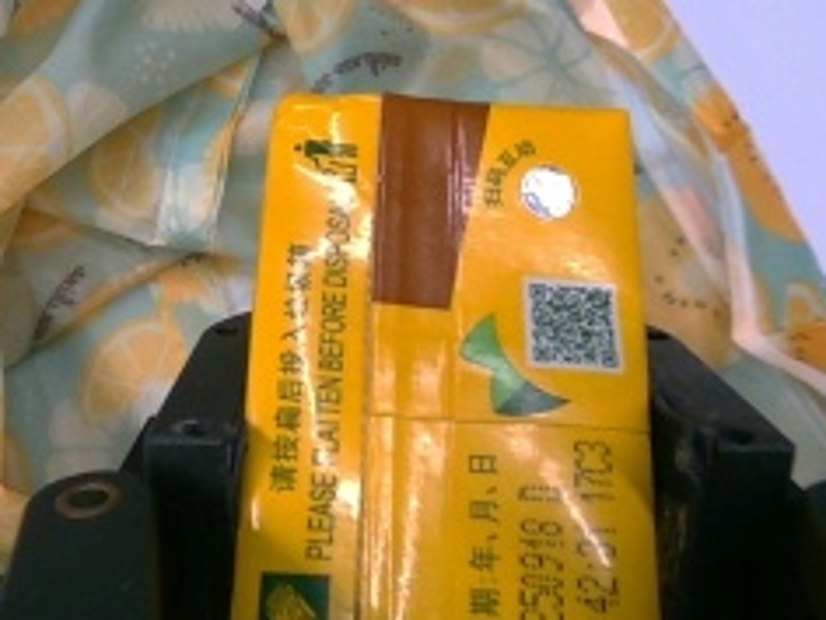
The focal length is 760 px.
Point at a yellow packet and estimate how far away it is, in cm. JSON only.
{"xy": [446, 579], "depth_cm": 7.2}
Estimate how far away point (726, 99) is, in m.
0.191
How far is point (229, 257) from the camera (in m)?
0.196
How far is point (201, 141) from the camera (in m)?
0.184
